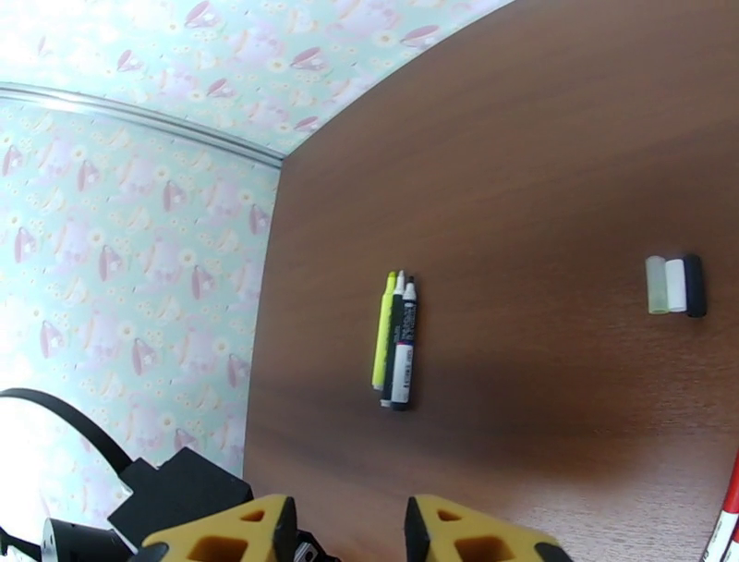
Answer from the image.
What is the depth separation between the spot at (398, 550) and the spot at (167, 103), the farther of the two? (Unit: centimeters) Reply in plain English.
The distance from the camera to the spot at (167, 103) minus the distance to the spot at (398, 550) comes out to 27.2cm.

Compared with the table near (555, 139), is the spot at (417, 354) closer to the camera?
No

Check if the spot at (120, 27) is closer to camera than the spot at (521, 161).
No

What's the distance from my viewpoint to the spot at (264, 353)? (Unit: centimeters) Reply in plain English.
From where the picture was taken, the spot at (264, 353) is about 66.3cm away.

Are the camera and the spot at (643, 376) less than 12cm apart?
No

Distance from the table near (555, 139) to the spot at (417, 354)? (Unit: centimeters) Reply in plain English.
The spot at (417, 354) and the table near (555, 139) are 24.2cm apart.

